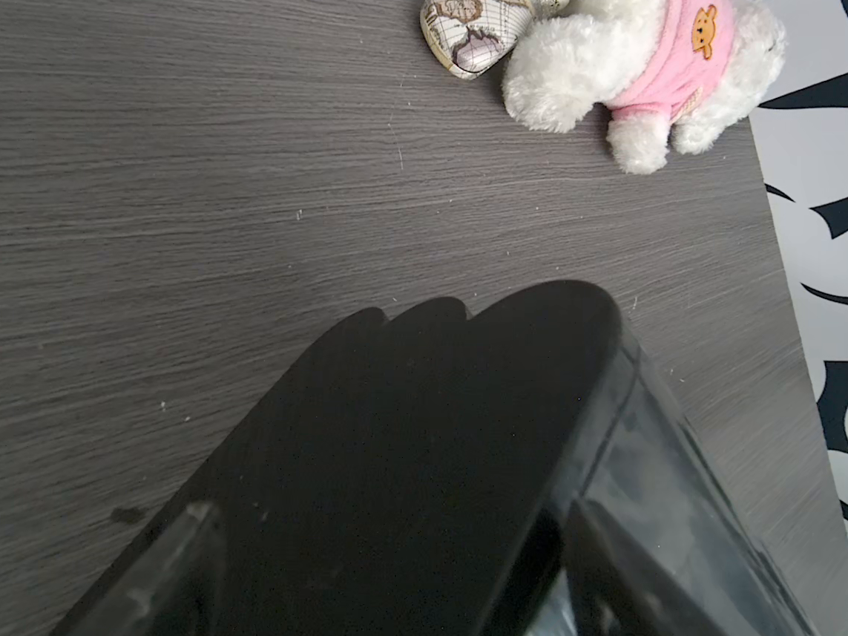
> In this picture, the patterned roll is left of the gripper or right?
Right
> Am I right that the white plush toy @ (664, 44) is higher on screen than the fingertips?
Yep
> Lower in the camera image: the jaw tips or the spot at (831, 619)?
The spot at (831, 619)
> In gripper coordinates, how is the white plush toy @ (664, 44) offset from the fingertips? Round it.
Right 22 cm, up 5 cm and forward 35 cm
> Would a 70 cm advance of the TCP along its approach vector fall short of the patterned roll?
Nope
